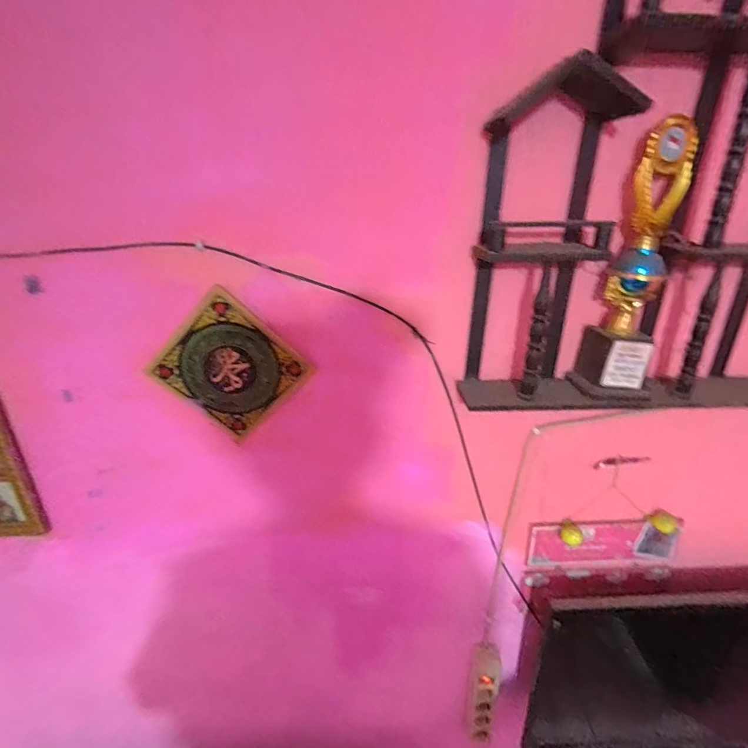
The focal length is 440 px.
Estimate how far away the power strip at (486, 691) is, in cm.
99.3
